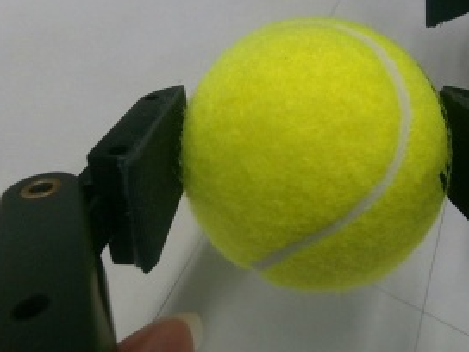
Input: How wide must the gripper open to fit around the yellow-green tennis ball? I need it in m.
Output: 0.064 m
